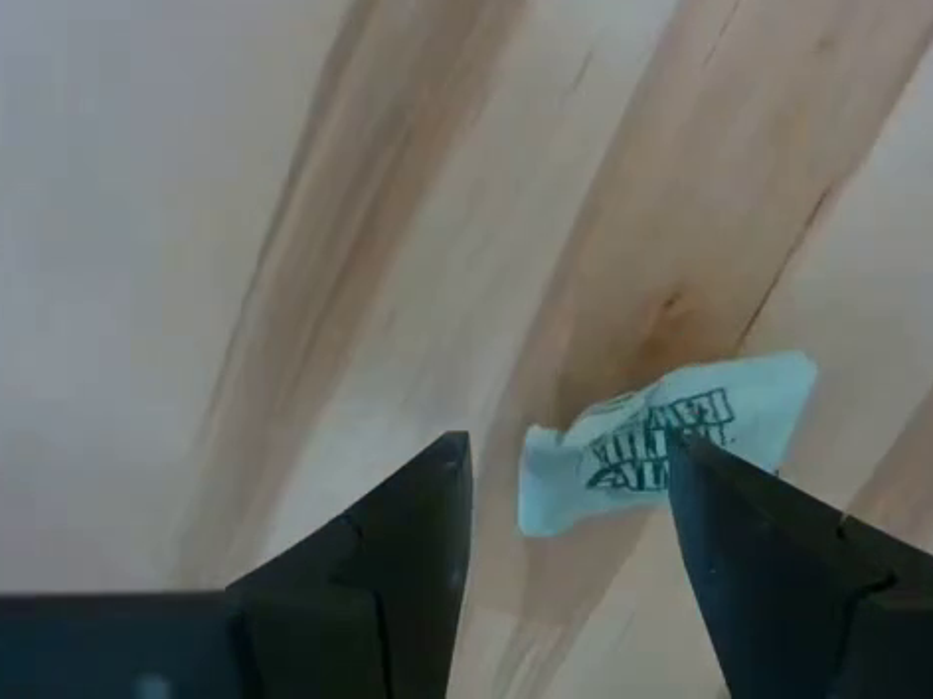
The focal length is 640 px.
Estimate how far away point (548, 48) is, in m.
0.092
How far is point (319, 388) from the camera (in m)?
0.106
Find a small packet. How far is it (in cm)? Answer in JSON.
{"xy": [732, 401], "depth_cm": 11.2}
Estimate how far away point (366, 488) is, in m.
0.116
